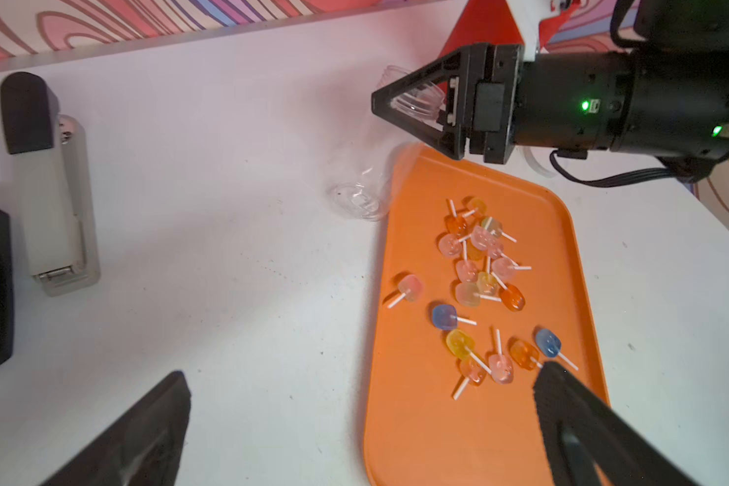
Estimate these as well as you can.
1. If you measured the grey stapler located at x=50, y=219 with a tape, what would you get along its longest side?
15.1 cm.
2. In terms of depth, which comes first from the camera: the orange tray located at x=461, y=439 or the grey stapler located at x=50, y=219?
The grey stapler.
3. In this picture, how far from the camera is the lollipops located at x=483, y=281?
32.2 cm.
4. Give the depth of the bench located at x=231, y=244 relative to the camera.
28.3 cm.
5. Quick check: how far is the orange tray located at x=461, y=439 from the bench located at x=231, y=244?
23.4 cm.
